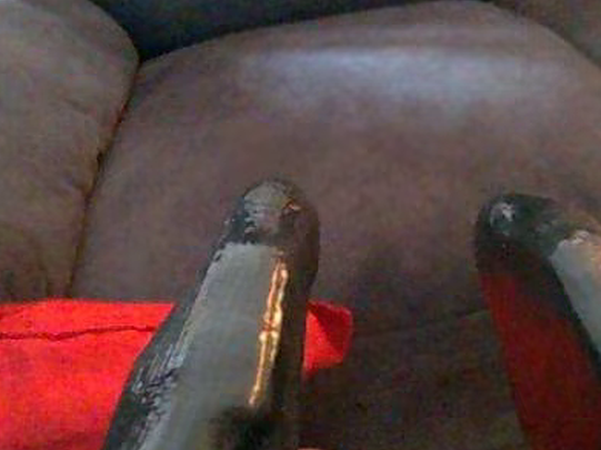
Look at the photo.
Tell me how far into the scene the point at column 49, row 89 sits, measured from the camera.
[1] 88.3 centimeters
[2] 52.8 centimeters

2

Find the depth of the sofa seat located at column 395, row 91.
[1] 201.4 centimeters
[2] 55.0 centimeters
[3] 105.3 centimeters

2

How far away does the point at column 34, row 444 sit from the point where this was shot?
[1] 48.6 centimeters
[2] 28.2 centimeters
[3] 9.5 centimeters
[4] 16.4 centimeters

2

